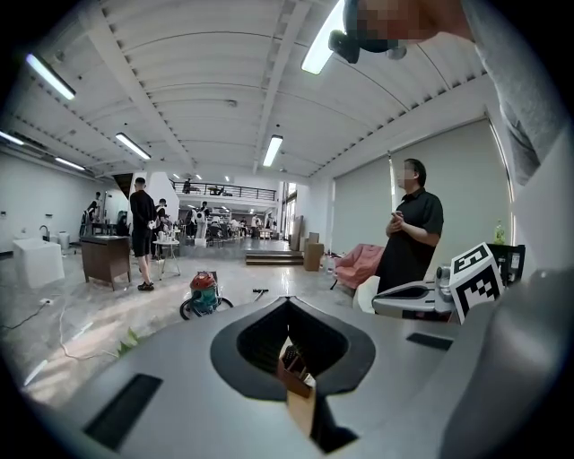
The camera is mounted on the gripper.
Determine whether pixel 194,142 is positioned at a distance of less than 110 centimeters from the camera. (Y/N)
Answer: N.
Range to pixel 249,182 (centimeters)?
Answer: Approximately 519.4 centimeters.
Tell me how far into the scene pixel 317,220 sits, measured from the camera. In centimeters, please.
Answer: Approximately 402.1 centimeters.
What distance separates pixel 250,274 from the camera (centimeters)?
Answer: Approximately 281.2 centimeters.
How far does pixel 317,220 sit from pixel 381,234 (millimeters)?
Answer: Approximately 2055 millimeters.
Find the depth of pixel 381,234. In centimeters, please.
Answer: Approximately 215.9 centimeters.
